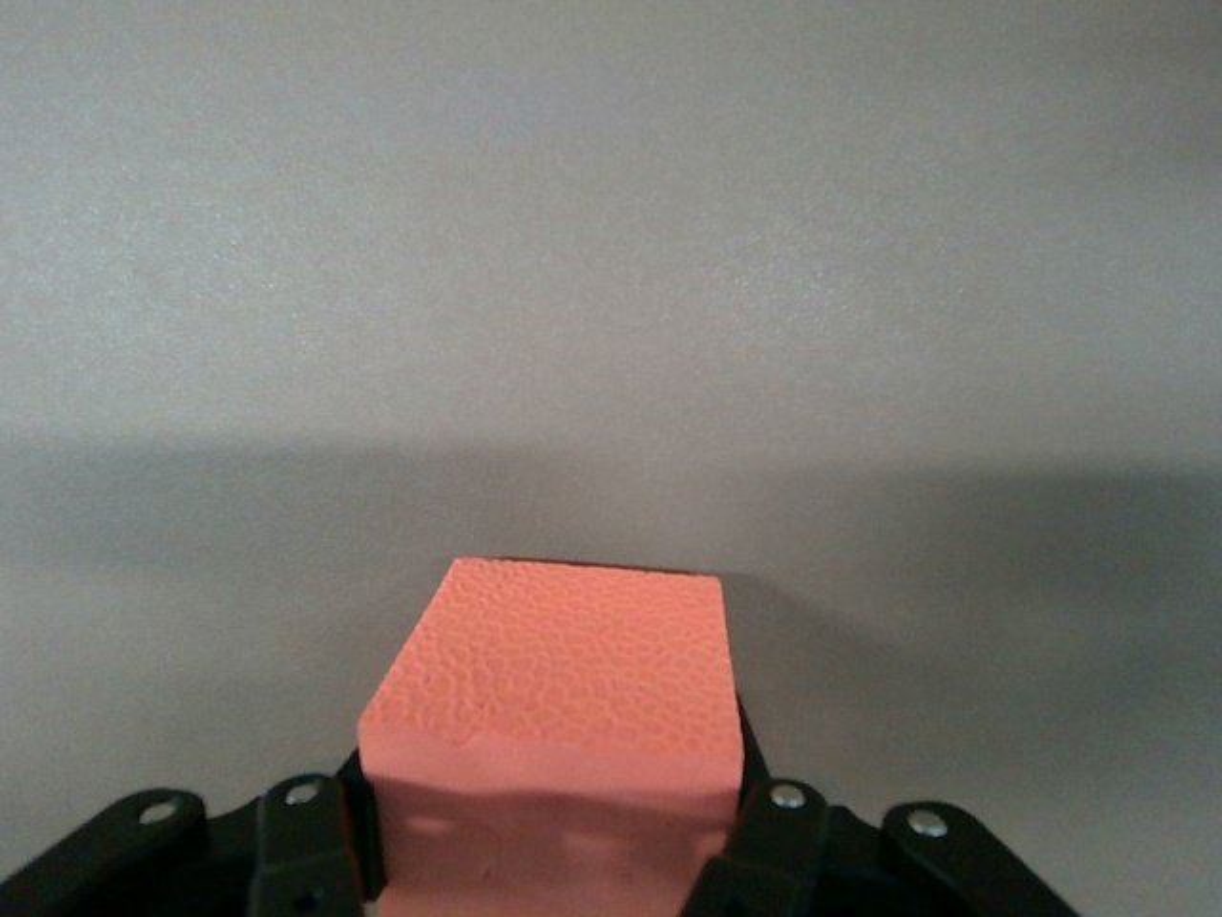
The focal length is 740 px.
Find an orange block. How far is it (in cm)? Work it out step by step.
Location: (554, 740)
Edges: (359, 738), (739, 738)
Size in pixels = 739 − 359 = 380 px
Real size ≈ 6.0 cm
Distance from the camera = focal length × real size ÷ size in pixels = 740 × 6.0 ÷ 380 = 11.7 cm
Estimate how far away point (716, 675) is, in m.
0.132
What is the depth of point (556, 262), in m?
0.168
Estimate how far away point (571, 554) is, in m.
0.176
